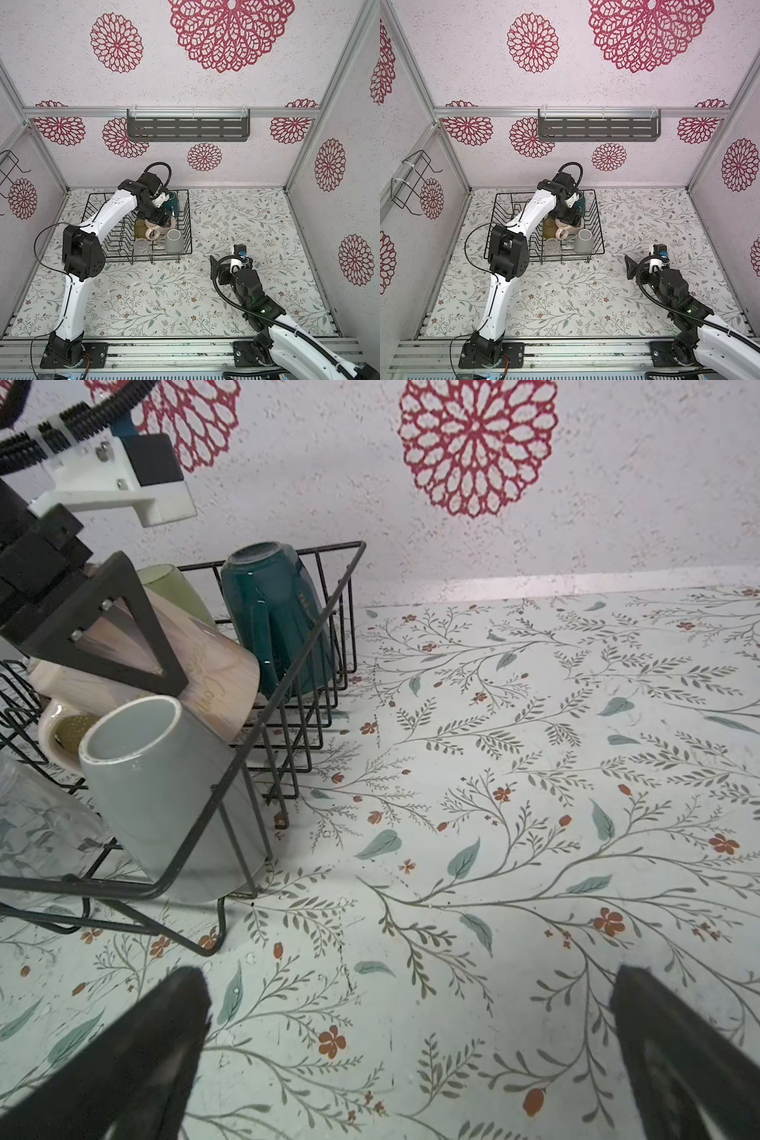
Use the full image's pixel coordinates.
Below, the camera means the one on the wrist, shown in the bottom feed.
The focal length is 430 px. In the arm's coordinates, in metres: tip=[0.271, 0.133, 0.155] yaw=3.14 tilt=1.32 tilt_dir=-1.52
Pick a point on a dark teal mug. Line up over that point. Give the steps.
Dark teal mug: pixel (282, 610)
Where the gripper would land: (473, 1128)
Error right in the image ~ -0.111 m
Error up in the image ~ 0.304 m
Image right, in the arm's axes = (cos(yaw), sin(yaw)) = (cos(3.14), sin(3.14)) = (-1.000, 0.002)
Image up, in the arm's axes = (-sin(yaw), cos(yaw)) = (-0.002, -1.000)
Move = error right * image right + error up * image up = -0.111 * (-1.000, 0.002) + 0.304 * (-0.002, -1.000) = (0.110, -0.304) m
Target = tip + move = (0.271, 0.133) + (0.110, -0.304) = (0.381, -0.171) m
Length of the move = sqrt(0.110**2 + (-0.304)**2) = 0.323 m
Lined up already (within 0.02 m)? 0.323 >= 0.02, so no
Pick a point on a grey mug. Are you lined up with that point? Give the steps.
Grey mug: pixel (164, 802)
Where the gripper would land: (473, 1128)
Error right in the image ~ -0.134 m
Error up in the image ~ 0.111 m
Image right, in the arm's axes = (cos(yaw), sin(yaw)) = (cos(3.14), sin(3.14)) = (-1.000, 0.002)
Image up, in the arm's axes = (-sin(yaw), cos(yaw)) = (-0.002, -1.000)
Move = error right * image right + error up * image up = -0.134 * (-1.000, 0.002) + 0.111 * (-0.002, -1.000) = (0.134, -0.111) m
Target = tip + move = (0.271, 0.133) + (0.134, -0.111) = (0.405, 0.022) m
Length of the move = sqrt(0.134**2 + (-0.111)**2) = 0.174 m
Lined up (within 0.02 m)? 0.174 >= 0.02, so no
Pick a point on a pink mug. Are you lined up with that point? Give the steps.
Pink mug: pixel (216, 689)
Where the gripper would land: (473, 1128)
Error right in the image ~ -0.131 m
Error up in the image ~ 0.195 m
Image right, in the arm's axes = (cos(yaw), sin(yaw)) = (cos(3.14), sin(3.14)) = (-1.000, 0.002)
Image up, in the arm's axes = (-sin(yaw), cos(yaw)) = (-0.002, -1.000)
Move = error right * image right + error up * image up = -0.131 * (-1.000, 0.002) + 0.195 * (-0.002, -1.000) = (0.131, -0.195) m
Target = tip + move = (0.271, 0.133) + (0.131, -0.195) = (0.402, -0.062) m
Length of the move = sqrt(0.131**2 + (-0.195)**2) = 0.235 m
Lined up (within 0.02 m)? 0.235 >= 0.02, so no
